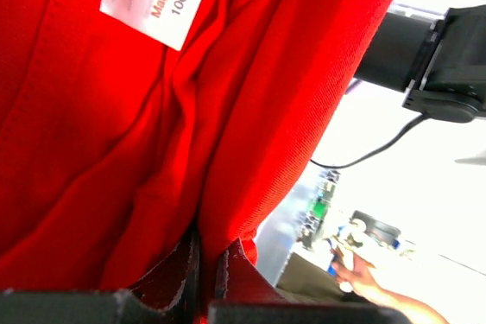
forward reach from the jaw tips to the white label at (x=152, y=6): 0.5 in
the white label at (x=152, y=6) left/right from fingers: left 0.6 in
